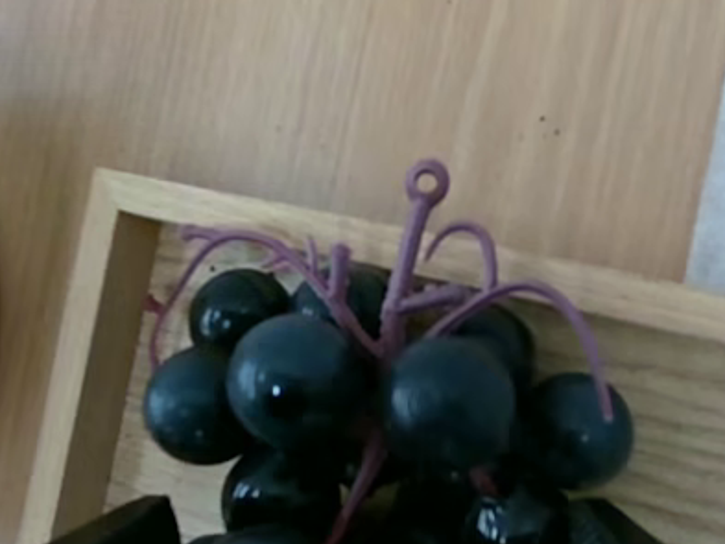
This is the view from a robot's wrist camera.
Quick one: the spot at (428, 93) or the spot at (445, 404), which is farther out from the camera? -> The spot at (428, 93), I'd say.
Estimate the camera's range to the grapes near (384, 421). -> It's about 4.0 inches away.
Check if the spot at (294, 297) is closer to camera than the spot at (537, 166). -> yes
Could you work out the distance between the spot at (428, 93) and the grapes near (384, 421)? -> Best guess: 3.4 inches.
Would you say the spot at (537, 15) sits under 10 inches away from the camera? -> yes
